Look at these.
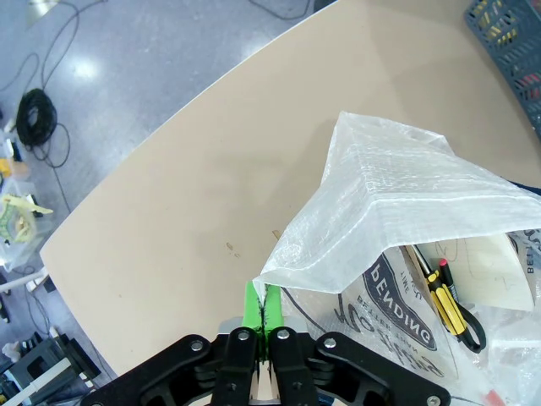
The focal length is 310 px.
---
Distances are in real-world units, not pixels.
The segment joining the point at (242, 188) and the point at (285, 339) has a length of 26.0 cm.
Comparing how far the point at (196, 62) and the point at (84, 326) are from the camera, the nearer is the point at (84, 326).
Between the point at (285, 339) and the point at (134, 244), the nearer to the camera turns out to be the point at (285, 339).
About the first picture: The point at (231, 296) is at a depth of 36.7 cm.
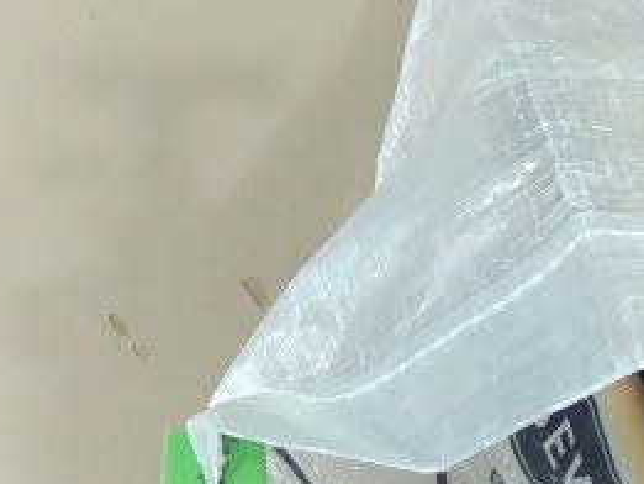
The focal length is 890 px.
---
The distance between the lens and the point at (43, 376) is 35.9 cm.
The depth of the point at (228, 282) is 34.9 cm.
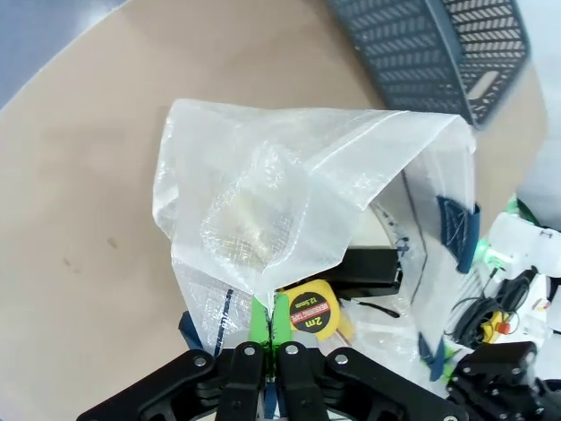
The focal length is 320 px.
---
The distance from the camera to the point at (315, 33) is 33.5 cm.
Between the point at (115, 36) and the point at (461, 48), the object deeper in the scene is the point at (461, 48).
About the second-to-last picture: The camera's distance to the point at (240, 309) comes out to 35.1 cm.
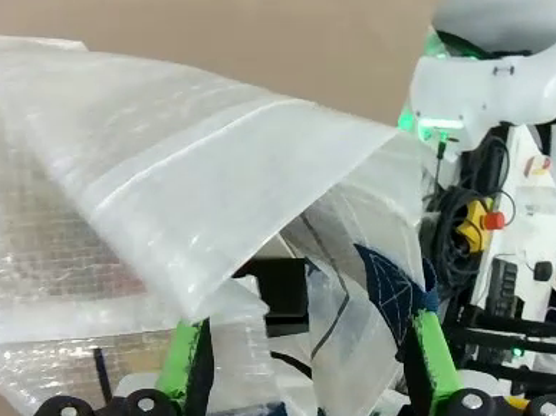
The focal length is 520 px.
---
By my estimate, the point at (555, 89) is 63.8 cm from the camera.
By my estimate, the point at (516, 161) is 98.4 cm from the camera.
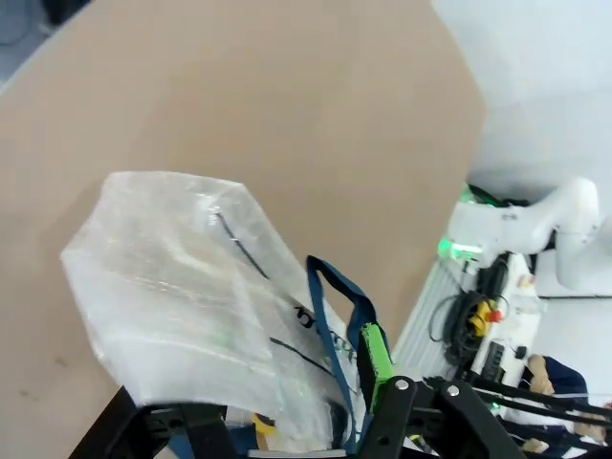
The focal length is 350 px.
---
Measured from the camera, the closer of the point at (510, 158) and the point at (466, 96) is the point at (466, 96).
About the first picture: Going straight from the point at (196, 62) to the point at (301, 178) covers 110.3 cm.
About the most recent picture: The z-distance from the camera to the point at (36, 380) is 23.5 cm.
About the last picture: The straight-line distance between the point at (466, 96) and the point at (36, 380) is 82.5 cm.
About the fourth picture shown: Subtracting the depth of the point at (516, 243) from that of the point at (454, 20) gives 39.0 cm.
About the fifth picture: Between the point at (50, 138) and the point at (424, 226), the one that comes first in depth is the point at (50, 138).
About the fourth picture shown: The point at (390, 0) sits 54.4 cm from the camera.
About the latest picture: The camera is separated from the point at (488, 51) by 86.7 cm.
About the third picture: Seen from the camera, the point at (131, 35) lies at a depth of 26.8 cm.
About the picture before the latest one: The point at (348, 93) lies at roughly 50.2 cm from the camera.
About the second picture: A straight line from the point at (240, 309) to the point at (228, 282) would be 1.2 cm long.
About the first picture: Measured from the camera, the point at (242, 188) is 34.9 cm away.
